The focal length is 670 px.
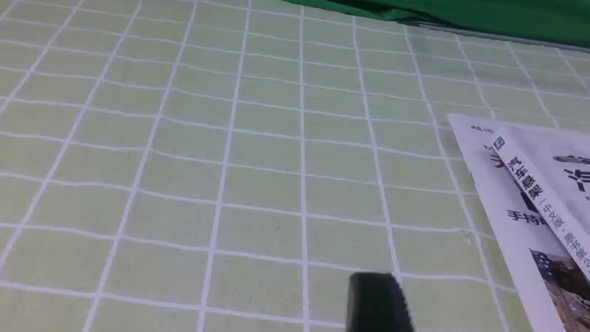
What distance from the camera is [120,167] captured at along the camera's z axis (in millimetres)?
382

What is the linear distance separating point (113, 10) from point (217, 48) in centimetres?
10.0

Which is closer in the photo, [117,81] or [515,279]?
[515,279]

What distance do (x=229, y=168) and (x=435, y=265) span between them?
0.426 ft

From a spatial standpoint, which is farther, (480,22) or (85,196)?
(480,22)

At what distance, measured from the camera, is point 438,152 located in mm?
449

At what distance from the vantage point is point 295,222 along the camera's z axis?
1.202 feet

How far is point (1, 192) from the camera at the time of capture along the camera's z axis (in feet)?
1.147

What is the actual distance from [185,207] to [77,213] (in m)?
0.057

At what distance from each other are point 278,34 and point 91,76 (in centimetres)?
16.9

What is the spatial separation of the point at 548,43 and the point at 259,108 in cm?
31.3

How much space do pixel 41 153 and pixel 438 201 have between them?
9.27 inches

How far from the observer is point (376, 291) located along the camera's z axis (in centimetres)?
10.5

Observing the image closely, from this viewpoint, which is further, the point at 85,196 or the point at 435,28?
the point at 435,28

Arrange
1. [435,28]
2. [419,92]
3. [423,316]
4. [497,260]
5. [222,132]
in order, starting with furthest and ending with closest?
[435,28] → [419,92] → [222,132] → [497,260] → [423,316]

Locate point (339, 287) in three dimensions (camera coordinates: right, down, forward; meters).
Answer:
(0.022, 0.060, 0.332)

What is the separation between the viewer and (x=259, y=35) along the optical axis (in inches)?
21.72

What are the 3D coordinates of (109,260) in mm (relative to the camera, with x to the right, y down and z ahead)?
(-90, 46, 321)

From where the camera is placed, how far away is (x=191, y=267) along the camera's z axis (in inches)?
12.82

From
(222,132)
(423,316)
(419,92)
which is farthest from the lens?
(419,92)

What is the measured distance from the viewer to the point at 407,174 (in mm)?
422

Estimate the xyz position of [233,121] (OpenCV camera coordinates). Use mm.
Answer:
(-41, -29, 439)

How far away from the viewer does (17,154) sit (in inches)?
14.89
